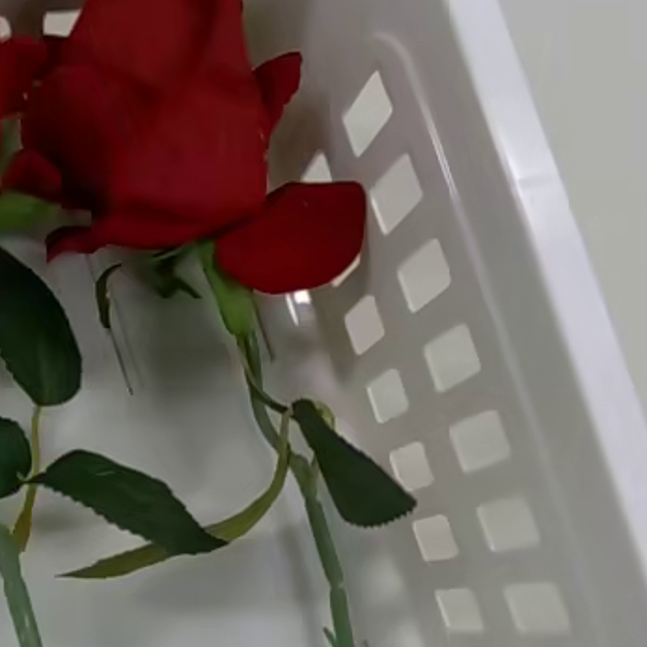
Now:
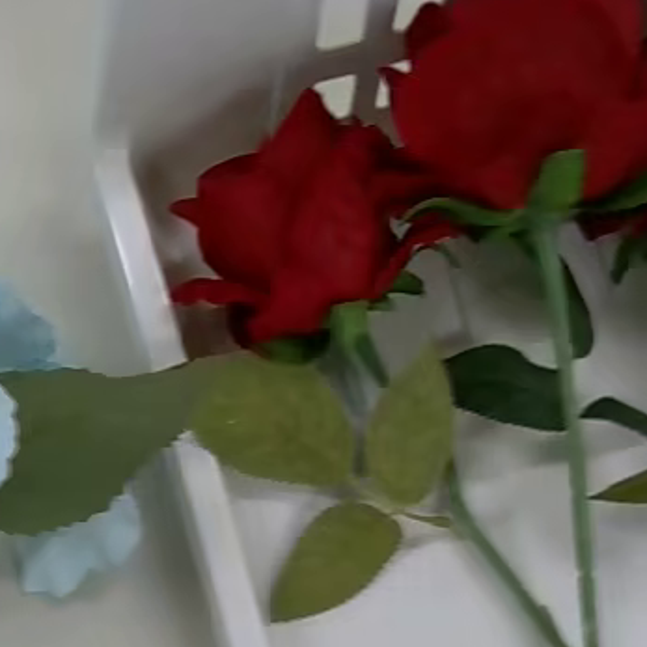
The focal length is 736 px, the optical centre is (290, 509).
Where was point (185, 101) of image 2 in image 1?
out of view
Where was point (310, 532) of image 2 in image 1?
out of view
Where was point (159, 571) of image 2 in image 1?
out of view
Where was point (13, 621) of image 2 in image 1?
out of view
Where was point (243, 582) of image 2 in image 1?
out of view
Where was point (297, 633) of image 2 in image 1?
out of view
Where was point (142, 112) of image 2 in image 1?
out of view
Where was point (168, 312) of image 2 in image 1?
out of view
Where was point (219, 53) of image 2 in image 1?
out of view
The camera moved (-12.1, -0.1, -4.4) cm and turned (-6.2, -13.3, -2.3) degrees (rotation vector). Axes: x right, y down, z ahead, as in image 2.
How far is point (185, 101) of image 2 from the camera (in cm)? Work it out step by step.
Match in image 1: out of view, so can't triangulate
Estimated depth ≈ 23.7 cm
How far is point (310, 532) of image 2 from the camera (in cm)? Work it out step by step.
Match in image 1: out of view, so can't triangulate
Estimated depth ≈ 27.8 cm
